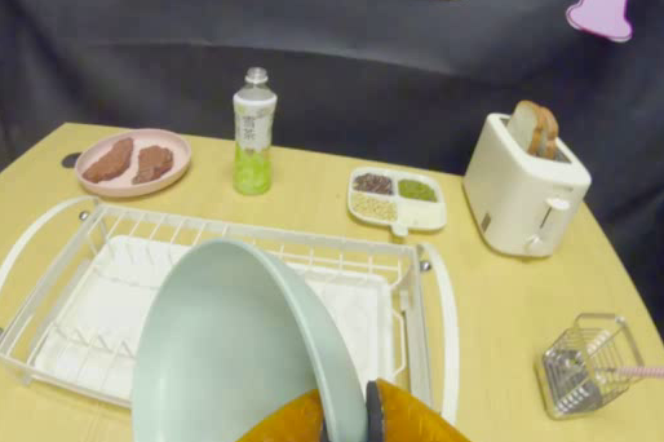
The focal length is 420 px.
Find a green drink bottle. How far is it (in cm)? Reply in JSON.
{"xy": [253, 132], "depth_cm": 56.7}
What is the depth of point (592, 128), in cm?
79.6
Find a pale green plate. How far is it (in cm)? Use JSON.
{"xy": [224, 356], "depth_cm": 22.0}
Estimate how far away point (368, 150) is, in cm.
85.9
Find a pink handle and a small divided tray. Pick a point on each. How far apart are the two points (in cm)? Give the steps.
Pink handle: at (660, 372), depth ≈ 27.7 cm
Small divided tray: at (397, 199), depth ≈ 66.5 cm
Gap in the image plane ≈ 29.1 cm
Depth gap = 66.5 - 27.7 = 38.8 cm
Total distance = √(gap in the image plane² + depth gap²) = √(29.1² + 38.8²) = 48.5 cm
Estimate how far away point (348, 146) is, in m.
0.86
